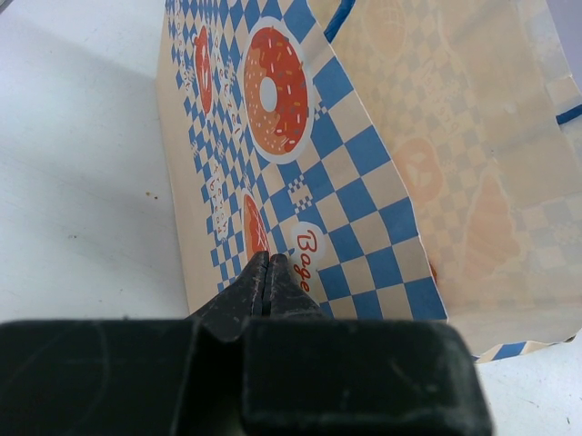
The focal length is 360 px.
Which sits further from the lens, point (289, 185) or point (412, 323)? Reply in plain English.
Checking point (412, 323) against point (289, 185), the farther from the camera turns out to be point (289, 185).

